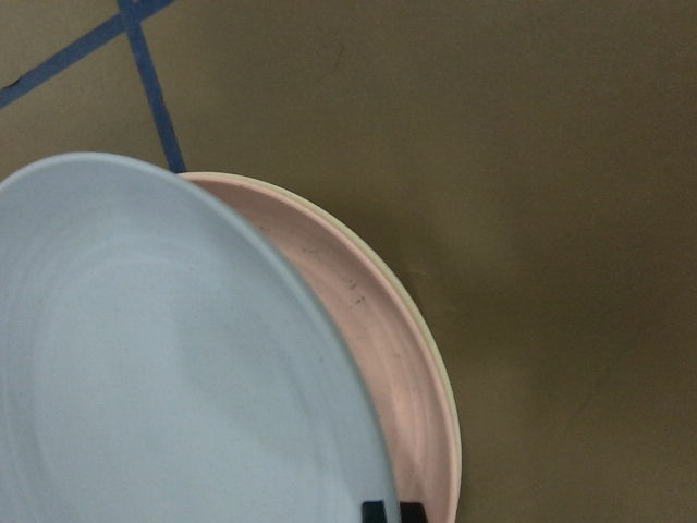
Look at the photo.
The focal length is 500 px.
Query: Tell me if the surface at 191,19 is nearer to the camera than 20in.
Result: Yes.
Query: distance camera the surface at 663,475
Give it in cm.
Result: About 19.6cm.
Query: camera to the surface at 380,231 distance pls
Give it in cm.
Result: About 22.1cm.
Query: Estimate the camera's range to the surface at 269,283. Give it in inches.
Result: About 6.4in.
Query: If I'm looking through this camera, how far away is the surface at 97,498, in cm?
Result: About 20.6cm.
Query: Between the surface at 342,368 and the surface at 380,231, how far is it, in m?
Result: About 0.082m.
